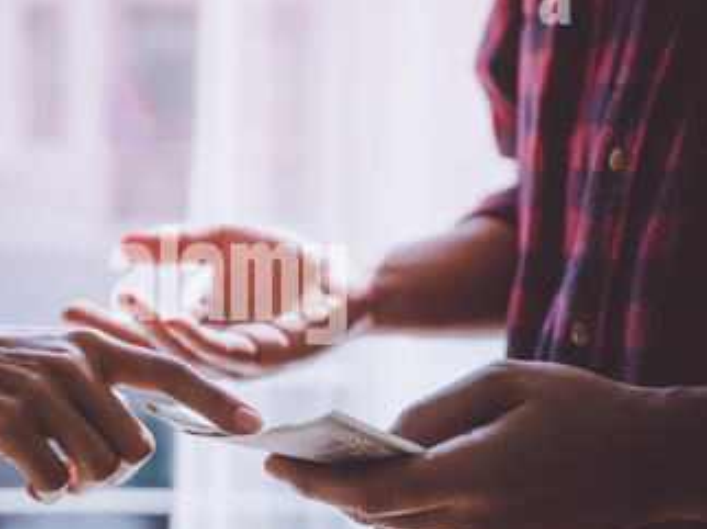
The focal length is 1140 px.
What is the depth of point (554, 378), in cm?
57.8
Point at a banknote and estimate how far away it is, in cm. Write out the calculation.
Pixel: (299, 437)
Opposite edges: (143, 407), (422, 451)
Span in pixels = √((422 − 143)² + (451 − 407)²) = 282 px
Physical span ≈ 13.5 cm
Distance from the camera = focal length × physical span ÷ span in pixels = 1140 × 13.5 ÷ 282 = 54.6 cm
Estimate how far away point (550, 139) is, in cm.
71.3
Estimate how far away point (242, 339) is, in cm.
75.3
